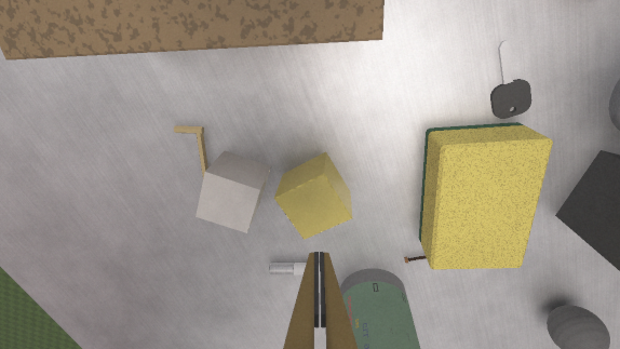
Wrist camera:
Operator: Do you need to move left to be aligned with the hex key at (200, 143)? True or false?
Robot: True.
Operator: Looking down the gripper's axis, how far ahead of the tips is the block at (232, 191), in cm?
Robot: Approx. 5.8 cm.
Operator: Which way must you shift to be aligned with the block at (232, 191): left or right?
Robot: Left.
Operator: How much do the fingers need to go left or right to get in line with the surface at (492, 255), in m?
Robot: Right by 0.119 m.
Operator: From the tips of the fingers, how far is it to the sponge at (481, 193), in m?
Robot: Approx. 0.112 m.
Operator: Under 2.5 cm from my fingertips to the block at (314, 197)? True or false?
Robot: False.
